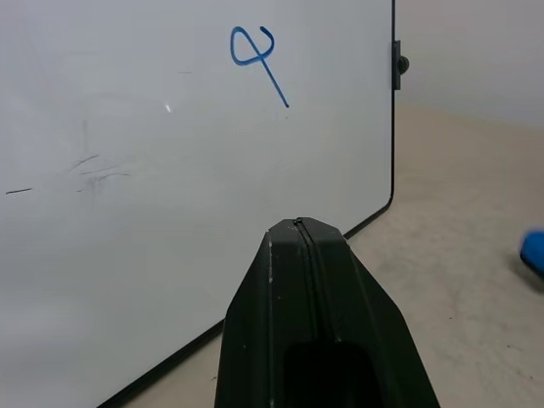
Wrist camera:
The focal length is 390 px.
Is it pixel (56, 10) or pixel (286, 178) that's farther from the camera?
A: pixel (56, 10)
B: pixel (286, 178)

B

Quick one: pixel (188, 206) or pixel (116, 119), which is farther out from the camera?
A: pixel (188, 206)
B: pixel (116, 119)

A

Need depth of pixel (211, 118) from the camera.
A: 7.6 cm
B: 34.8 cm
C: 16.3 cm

C

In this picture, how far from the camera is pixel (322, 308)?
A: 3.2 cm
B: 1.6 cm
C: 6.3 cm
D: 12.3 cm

C

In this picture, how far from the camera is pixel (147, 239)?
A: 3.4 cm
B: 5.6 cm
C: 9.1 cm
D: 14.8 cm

D

